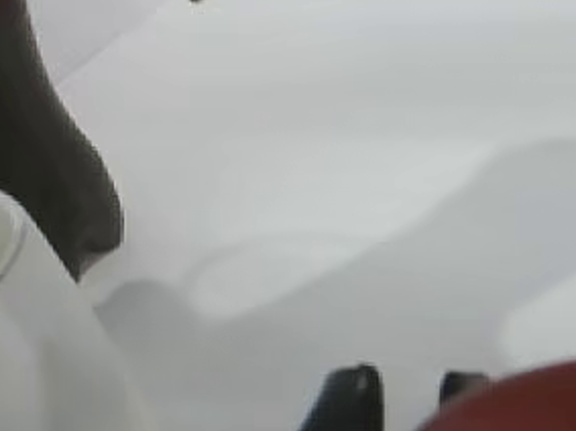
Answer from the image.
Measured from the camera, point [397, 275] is 34.4 centimetres away.
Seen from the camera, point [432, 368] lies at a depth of 30.2 centimetres.
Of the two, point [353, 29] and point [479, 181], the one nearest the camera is point [479, 181].
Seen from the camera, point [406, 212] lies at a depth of 37.4 centimetres.
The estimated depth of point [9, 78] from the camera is 36.4 centimetres.
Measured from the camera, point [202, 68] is 53.7 centimetres away.
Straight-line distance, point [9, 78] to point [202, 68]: 18.3 centimetres.
